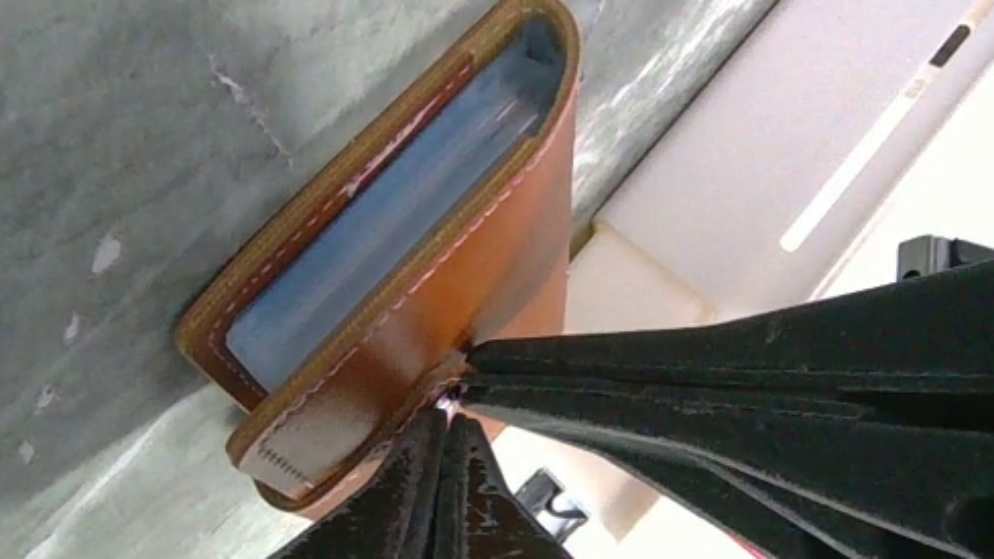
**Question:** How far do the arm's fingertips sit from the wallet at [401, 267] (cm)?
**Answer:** 3.9 cm

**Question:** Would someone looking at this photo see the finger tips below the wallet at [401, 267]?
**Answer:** yes

